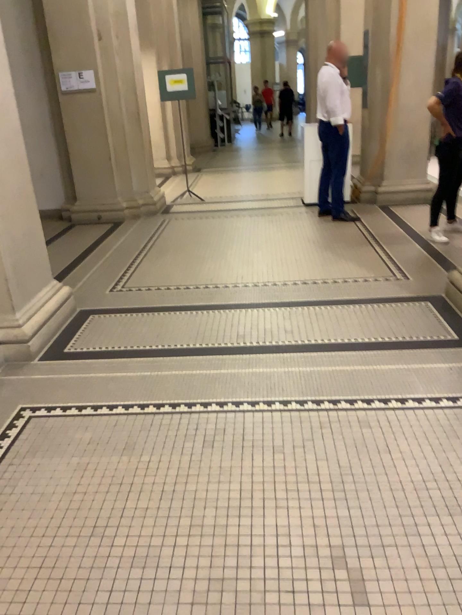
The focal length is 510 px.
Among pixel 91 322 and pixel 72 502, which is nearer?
pixel 72 502

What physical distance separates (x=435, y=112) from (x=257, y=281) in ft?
7.78

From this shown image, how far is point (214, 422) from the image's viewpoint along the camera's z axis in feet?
7.78

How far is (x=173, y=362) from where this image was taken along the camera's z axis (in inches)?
116

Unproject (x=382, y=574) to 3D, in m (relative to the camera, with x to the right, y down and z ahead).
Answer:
(0.48, 0.86, 1.61)

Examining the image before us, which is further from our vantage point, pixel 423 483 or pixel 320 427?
pixel 320 427

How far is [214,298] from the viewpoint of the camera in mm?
3781

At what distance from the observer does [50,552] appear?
69.7 inches

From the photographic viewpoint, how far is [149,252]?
4828 mm

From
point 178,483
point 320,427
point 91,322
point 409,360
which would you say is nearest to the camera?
point 178,483

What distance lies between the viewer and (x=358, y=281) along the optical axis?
389 centimetres

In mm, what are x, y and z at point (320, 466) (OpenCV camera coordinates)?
(364, 670, 2078)

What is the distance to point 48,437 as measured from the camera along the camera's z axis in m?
2.37

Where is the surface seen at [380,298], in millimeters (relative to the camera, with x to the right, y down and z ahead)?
(1049, -20, 3588)

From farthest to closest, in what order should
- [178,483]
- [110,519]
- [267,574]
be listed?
[178,483] → [110,519] → [267,574]

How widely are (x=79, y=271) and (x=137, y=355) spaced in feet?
5.51

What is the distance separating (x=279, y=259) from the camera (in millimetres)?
4473

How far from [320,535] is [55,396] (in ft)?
5.11

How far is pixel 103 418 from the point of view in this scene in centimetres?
247

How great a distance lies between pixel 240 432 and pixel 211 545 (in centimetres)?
61

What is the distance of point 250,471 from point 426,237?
11.1 ft

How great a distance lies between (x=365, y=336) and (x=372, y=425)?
914mm

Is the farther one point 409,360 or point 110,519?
point 409,360
